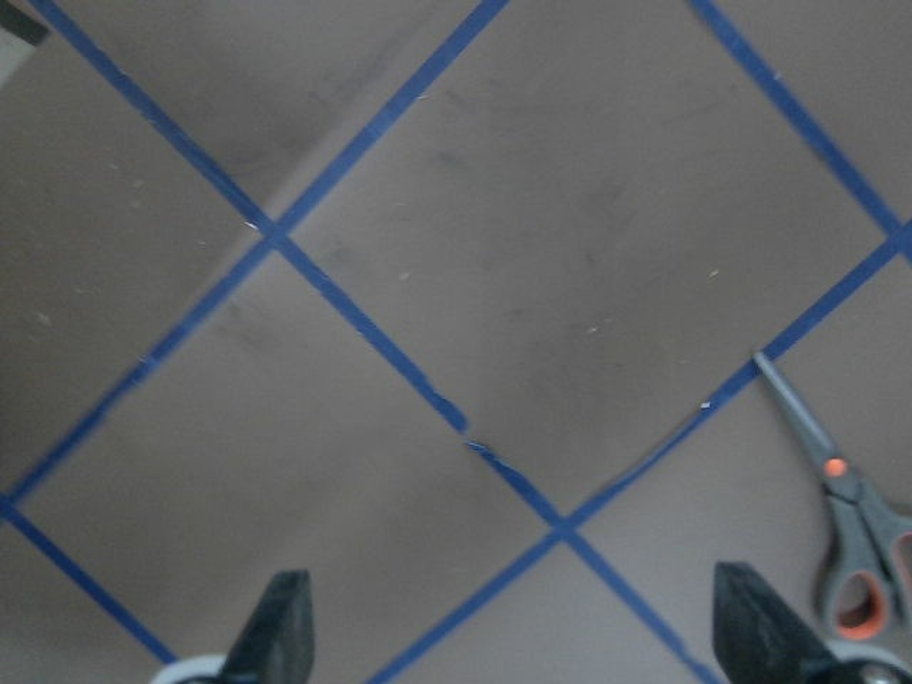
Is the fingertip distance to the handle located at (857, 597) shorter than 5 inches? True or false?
false
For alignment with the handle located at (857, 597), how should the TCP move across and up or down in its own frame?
8.7 inches right, then 4.5 inches down
